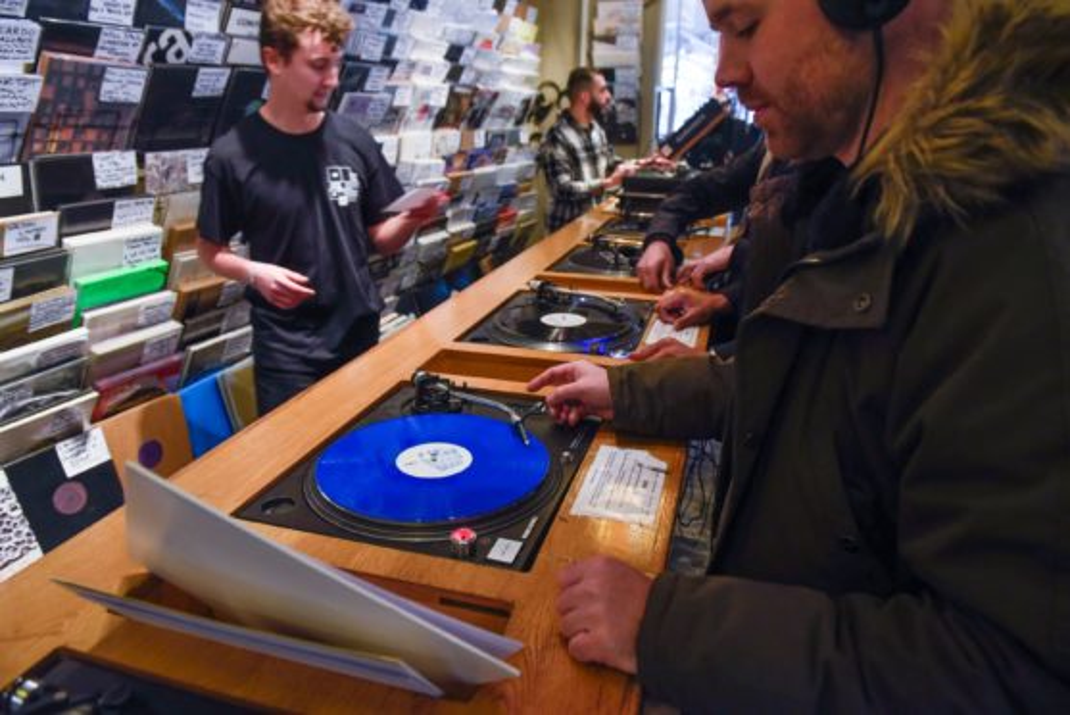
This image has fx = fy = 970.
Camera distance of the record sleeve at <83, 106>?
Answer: 214.8cm
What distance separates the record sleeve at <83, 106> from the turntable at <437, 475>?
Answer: 143.7cm
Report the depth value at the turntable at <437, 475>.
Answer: 124.7cm
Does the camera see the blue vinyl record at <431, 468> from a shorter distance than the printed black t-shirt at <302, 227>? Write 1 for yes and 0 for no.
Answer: 1
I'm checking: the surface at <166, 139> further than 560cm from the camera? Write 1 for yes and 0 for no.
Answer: 0
